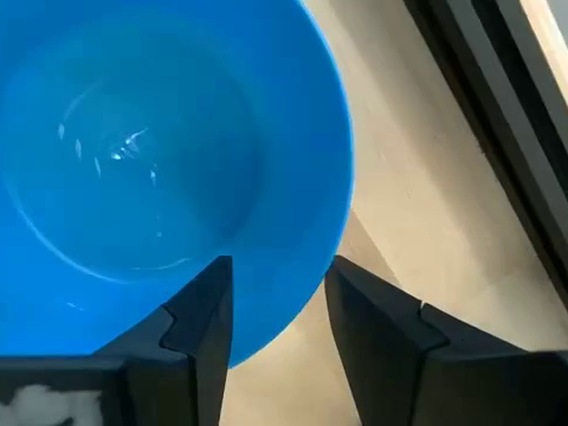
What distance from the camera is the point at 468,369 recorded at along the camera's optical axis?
5.4cm

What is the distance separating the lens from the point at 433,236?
151 mm

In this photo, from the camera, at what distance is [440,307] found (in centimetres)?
15.8

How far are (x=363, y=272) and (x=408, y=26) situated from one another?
0.089 meters

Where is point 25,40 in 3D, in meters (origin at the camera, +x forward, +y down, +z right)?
(0.113, -0.054, -0.081)

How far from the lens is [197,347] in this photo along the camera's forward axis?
0.196 ft

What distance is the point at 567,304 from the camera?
0.164 meters

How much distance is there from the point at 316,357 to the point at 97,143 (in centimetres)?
11.6

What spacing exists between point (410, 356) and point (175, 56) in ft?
0.361

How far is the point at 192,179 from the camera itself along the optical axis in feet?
0.442

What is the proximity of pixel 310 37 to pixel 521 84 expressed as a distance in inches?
3.01

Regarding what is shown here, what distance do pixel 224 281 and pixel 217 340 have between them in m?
0.015

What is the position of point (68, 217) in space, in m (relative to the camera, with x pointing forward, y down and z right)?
(0.131, 0.001, -0.077)

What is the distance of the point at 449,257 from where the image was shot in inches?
6.07

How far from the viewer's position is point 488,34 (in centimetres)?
12.2

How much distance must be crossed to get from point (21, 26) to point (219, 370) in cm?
11.7

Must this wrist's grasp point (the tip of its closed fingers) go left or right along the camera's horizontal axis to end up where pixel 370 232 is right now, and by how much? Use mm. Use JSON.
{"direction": "right", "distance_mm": 31}

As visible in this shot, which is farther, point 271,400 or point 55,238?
point 271,400

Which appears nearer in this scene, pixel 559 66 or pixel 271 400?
pixel 559 66

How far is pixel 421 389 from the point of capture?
64 millimetres

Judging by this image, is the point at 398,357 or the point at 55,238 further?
the point at 55,238

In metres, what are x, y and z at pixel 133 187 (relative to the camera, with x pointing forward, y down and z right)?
(0.133, -0.009, -0.054)

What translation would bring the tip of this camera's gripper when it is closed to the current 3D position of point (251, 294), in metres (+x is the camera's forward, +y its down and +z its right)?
(0.009, 0.007, -0.011)

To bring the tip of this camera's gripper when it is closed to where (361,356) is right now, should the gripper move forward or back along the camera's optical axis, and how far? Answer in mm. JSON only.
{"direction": "back", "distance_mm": 25}

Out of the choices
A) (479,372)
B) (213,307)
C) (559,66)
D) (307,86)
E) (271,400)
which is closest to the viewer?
(479,372)

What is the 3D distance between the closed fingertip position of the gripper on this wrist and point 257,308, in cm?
1.4

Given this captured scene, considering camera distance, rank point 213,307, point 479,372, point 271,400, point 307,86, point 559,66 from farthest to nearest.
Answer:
point 271,400 → point 559,66 → point 307,86 → point 213,307 → point 479,372
